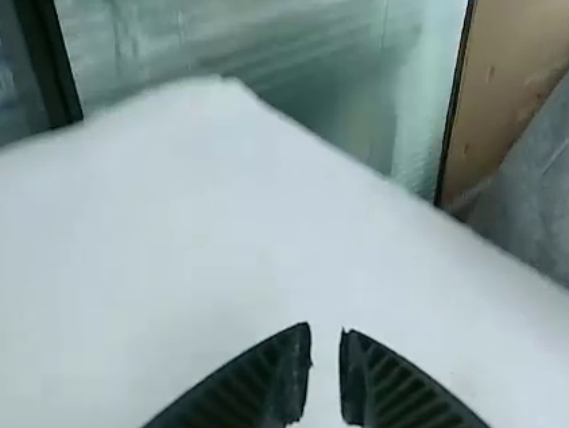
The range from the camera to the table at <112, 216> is 19.7 in.
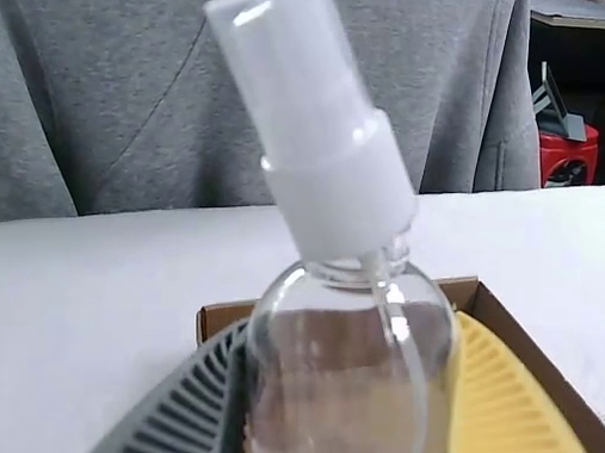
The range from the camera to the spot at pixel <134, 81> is 15.8 in.
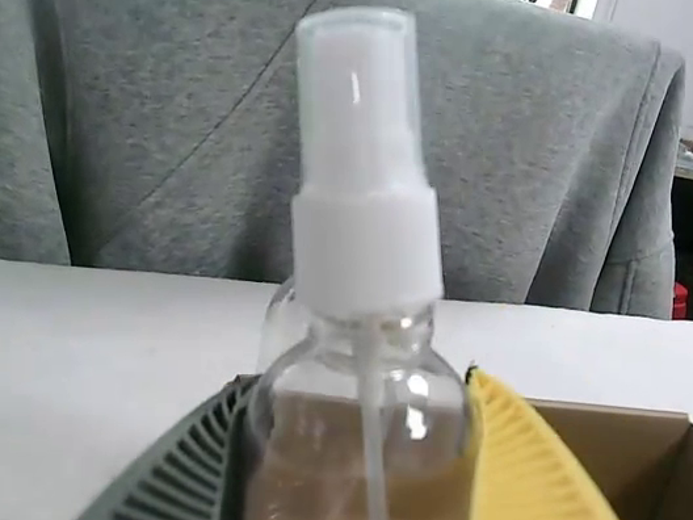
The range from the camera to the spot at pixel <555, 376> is 11.8 in.
